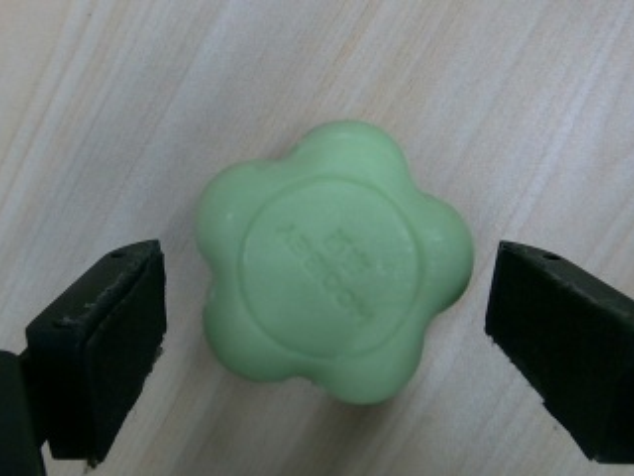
- the spot at pixel (434,106) z distance from camera: 12.5 cm
- the spot at pixel (151,449) camera range: 12.8 cm
- the spot at pixel (6,189) depth (from camera): 12.4 cm
- the spot at pixel (308,423) or the spot at pixel (601,439) farther away: the spot at pixel (308,423)
- direct distance the spot at pixel (601,439)–the spot at pixel (151,449): 11.6 cm
- depth reading for the spot at pixel (426,276): 9.4 cm
